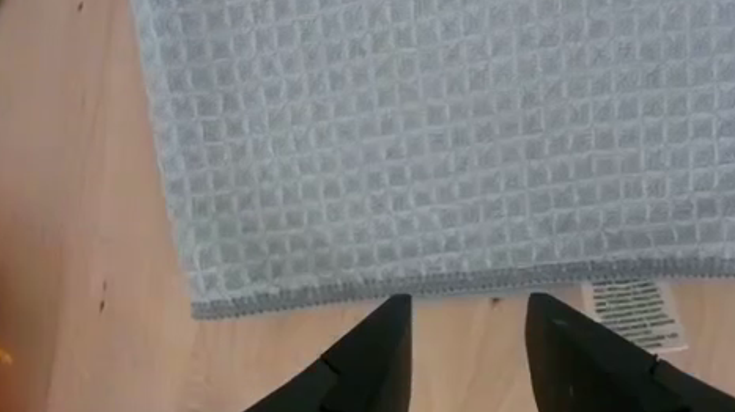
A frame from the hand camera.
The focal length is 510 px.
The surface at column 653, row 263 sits 15 cm from the camera.
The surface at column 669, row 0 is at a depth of 13 cm.
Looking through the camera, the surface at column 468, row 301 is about 16 cm away.
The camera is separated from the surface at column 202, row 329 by 18 cm.
